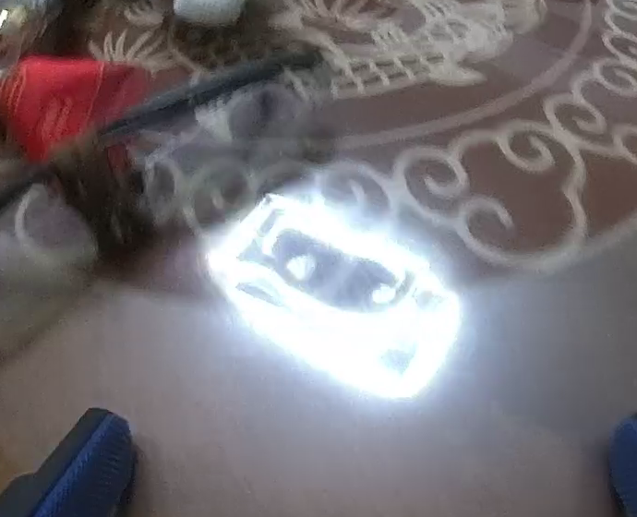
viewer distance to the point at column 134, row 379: 13.0 cm.
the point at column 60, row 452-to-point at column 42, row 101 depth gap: 5.5 cm.
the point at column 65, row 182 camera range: 13.2 cm.
